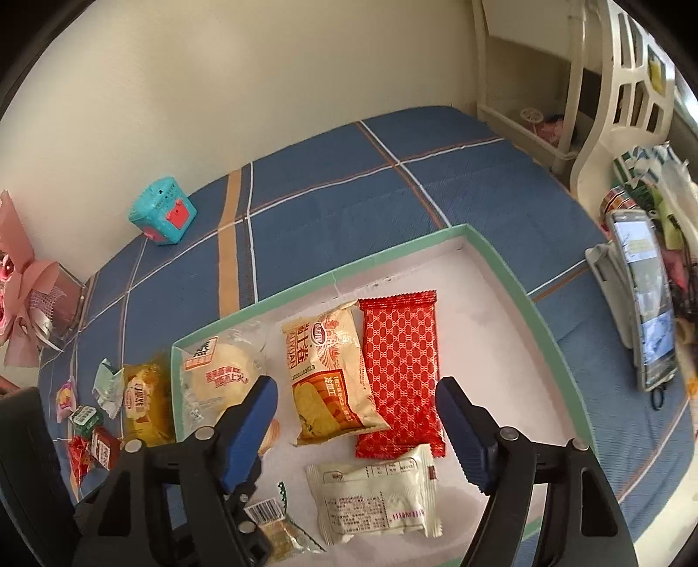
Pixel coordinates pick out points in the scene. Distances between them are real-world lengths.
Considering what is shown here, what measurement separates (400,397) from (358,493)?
71 millimetres

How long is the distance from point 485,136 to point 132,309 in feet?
1.938

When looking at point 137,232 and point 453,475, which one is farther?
point 137,232

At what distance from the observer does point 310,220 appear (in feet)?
0.930

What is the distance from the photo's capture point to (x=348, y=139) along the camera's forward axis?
363 millimetres

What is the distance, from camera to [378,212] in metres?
0.268

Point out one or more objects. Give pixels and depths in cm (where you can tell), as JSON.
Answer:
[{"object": "pink bouquet", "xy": [26, 288]}, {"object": "red patterned packet", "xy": [402, 362], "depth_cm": 18.2}, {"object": "stand", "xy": [615, 296]}, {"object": "white packet", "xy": [375, 493], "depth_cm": 13.8}]

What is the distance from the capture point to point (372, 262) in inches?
8.42

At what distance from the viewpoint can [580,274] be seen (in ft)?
0.630

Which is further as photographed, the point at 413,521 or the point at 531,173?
the point at 531,173

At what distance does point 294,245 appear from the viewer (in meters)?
0.272

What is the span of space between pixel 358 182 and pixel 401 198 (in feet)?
0.205

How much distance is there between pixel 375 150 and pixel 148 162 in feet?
1.280

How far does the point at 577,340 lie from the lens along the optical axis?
0.552ft

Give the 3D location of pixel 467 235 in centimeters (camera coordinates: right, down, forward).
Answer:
(9.7, -6.1, 20.9)

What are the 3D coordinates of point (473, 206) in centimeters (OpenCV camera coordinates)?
(12.7, -10.6, 25.0)

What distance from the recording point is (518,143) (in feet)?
1.094

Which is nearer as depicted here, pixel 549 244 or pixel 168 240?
pixel 549 244
